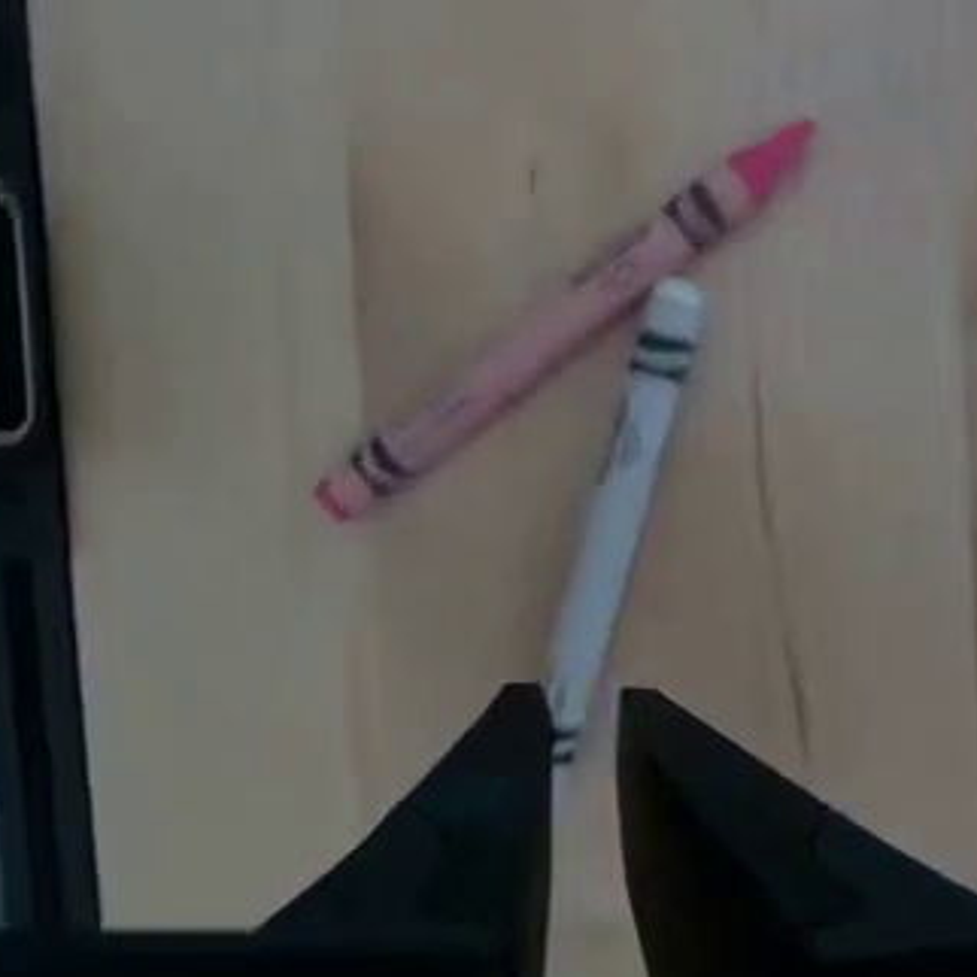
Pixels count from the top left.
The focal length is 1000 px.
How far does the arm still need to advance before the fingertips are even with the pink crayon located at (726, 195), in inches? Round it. Around 2 inches.
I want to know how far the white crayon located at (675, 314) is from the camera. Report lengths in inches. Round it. Around 6 inches.
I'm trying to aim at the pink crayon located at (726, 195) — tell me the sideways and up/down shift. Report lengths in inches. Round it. 1 inch right and 2 inches up.
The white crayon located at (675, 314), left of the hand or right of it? Right.
